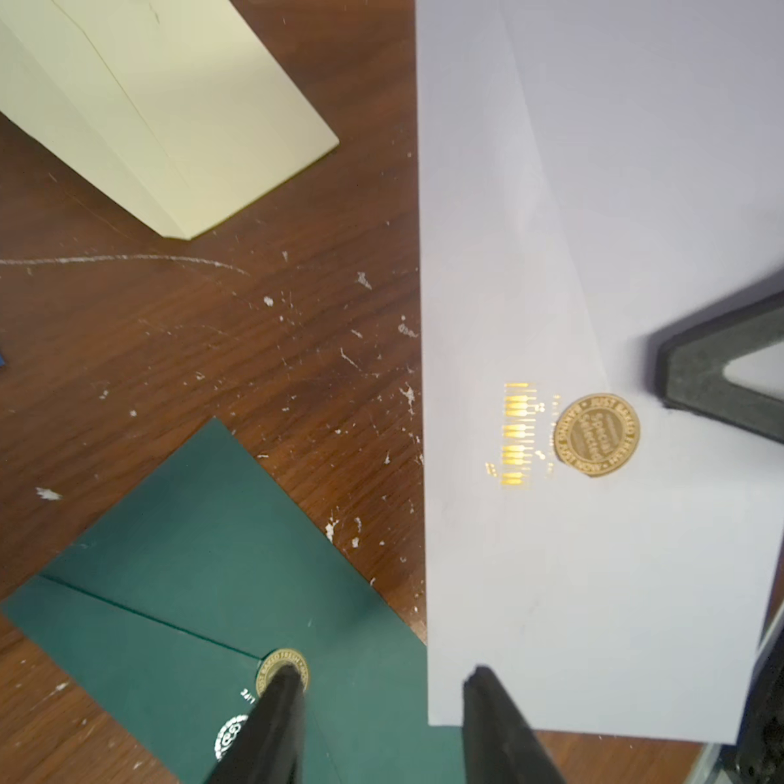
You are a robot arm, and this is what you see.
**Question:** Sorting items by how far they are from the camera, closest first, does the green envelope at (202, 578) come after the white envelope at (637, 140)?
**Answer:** Yes

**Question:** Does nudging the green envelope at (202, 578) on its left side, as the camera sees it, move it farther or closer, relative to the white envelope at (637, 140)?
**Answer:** Closer

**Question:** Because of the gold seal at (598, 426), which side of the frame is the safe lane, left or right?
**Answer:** Left

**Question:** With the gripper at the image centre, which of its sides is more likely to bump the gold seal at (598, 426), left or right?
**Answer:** Right

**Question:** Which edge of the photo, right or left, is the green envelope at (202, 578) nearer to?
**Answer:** Left

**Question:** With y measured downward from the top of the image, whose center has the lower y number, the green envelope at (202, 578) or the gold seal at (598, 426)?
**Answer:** The gold seal

